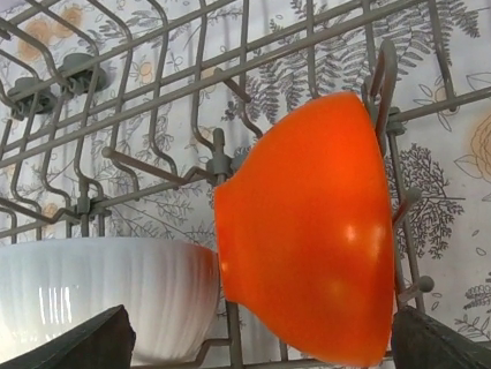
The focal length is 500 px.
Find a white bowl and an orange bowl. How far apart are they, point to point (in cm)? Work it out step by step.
White bowl: pixel (32, 286), depth: about 18.0 cm
Orange bowl: pixel (303, 202), depth: about 16.7 cm
Gap in the image plane: about 10.1 cm
Depth gap = 18.0 - 16.7 = 1.3 cm
Total distance = sqrt(gap in the image plane^2 + depth gap^2) = sqrt(10.1^2 + 1.3^2) = 10.2 cm
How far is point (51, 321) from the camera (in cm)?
18.0
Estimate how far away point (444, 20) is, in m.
0.270
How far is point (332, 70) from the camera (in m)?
0.295
